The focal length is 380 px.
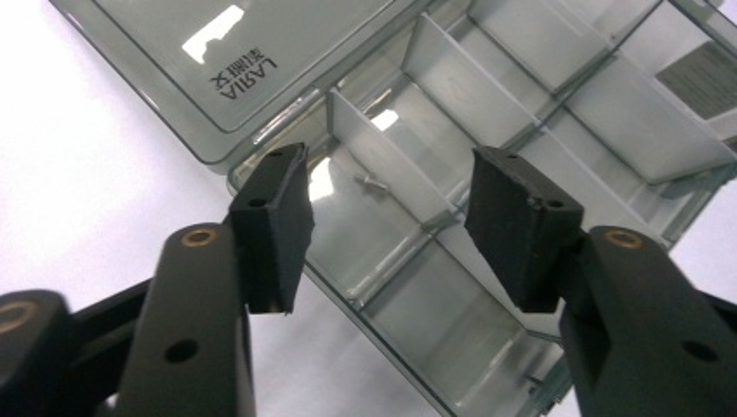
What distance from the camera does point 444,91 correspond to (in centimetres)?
17.2

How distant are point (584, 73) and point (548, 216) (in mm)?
120

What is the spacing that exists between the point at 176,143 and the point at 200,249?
11.4 cm

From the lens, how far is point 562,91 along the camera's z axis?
7.28 inches

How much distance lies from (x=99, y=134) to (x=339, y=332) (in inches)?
5.38

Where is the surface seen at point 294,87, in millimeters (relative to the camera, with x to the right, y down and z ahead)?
(-31, -50, 156)

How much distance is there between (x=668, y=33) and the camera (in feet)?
0.673

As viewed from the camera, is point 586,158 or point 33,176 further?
point 586,158

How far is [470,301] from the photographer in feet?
0.548

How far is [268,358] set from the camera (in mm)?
155

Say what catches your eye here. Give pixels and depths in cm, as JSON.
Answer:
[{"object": "small screw", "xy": [372, 181], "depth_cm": 17.1}]

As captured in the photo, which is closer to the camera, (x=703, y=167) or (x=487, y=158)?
(x=487, y=158)

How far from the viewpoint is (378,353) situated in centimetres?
15.9

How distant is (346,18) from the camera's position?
6.84 inches

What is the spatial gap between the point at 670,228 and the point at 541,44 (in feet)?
0.319

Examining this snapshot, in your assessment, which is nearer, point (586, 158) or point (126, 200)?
point (126, 200)

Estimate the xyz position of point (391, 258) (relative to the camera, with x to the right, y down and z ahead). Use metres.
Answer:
(0.010, 0.022, 0.167)

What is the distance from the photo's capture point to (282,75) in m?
0.157
